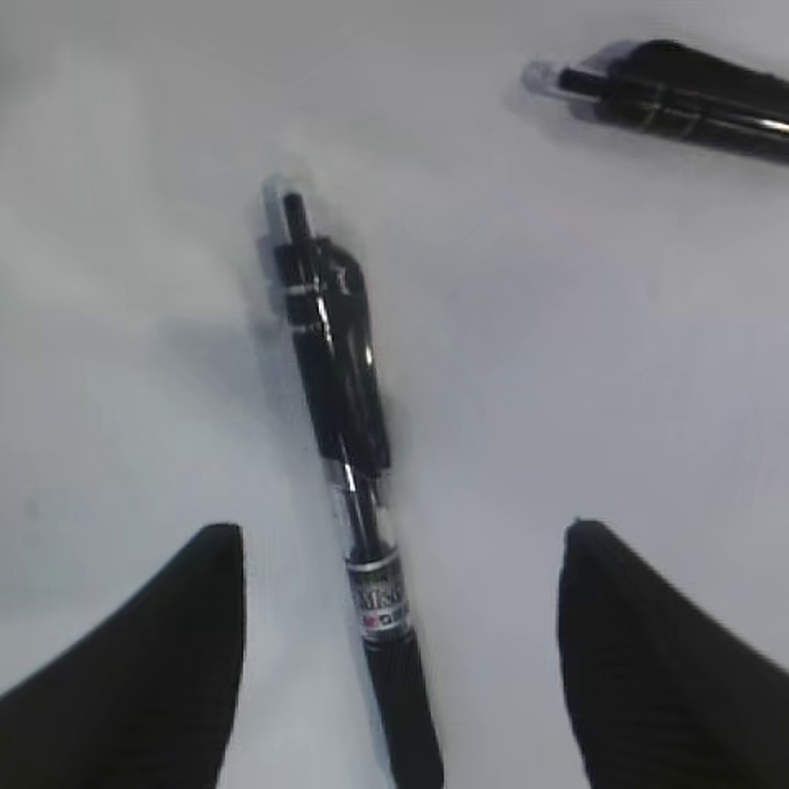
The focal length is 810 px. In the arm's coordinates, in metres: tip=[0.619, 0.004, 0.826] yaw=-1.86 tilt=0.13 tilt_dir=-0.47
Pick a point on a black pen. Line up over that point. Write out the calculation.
Black pen: pixel (673, 91)
Spot straight below the gripper: (394, 471)
Gap right in the picture ≈ 0.049 m
Gap up in the picture ≈ 0.074 m
Picture right, in the arm's axes = (cos(yaw), sin(yaw)) = (cos(-1.86), sin(-1.86)) = (-0.285, -0.958)
Picture up, in the arm's axes = (-sin(yaw), cos(yaw)) = (0.958, -0.285)
Move = gap right × picture right + gap up × picture up = 0.049 × (-0.285, -0.958) + 0.074 × (0.958, -0.285) = (0.057, -0.068) m
New position = tip + move = (0.619, 0.004) + (0.057, -0.068) = (0.676, -0.064) m
Distance to move = √(0.057² + (-0.068)²) = 0.089 m
Lined up already (within 0.02 m)? 0.089 ≥ 0.02, so no
